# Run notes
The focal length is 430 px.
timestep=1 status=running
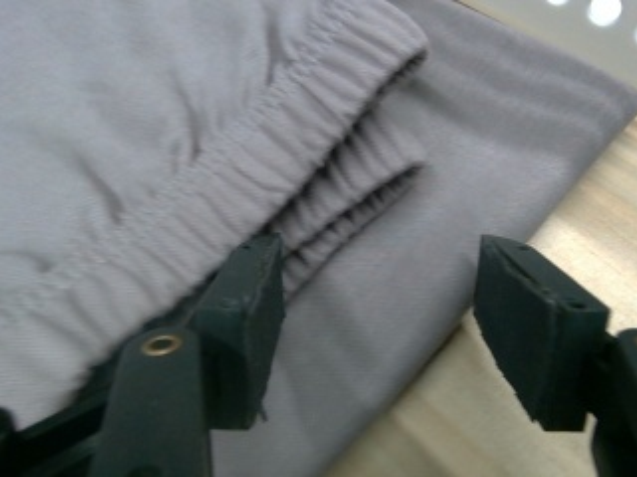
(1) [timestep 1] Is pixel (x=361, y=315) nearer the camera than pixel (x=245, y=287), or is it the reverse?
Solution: pixel (x=245, y=287)
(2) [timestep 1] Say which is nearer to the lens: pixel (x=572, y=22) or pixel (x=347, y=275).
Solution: pixel (x=347, y=275)
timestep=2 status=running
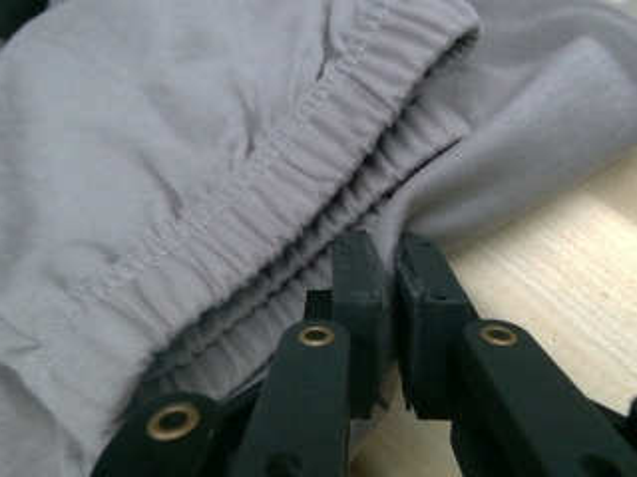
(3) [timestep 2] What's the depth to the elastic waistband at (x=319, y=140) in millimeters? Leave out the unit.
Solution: 96
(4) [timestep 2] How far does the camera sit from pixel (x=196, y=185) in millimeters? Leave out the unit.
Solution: 96
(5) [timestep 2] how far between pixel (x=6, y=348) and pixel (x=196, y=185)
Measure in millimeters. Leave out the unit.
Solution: 49
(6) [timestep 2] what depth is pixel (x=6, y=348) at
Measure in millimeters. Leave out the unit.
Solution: 89
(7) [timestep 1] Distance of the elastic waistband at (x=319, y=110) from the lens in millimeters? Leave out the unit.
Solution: 95
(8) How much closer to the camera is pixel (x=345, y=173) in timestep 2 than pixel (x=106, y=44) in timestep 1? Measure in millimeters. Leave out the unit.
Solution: 34
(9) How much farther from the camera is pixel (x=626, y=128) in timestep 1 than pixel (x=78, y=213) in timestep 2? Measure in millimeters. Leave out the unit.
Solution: 29
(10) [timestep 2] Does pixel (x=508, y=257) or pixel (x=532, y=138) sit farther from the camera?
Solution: pixel (x=508, y=257)
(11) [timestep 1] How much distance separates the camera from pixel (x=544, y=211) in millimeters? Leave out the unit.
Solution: 104
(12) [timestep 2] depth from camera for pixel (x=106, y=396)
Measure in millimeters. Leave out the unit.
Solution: 83
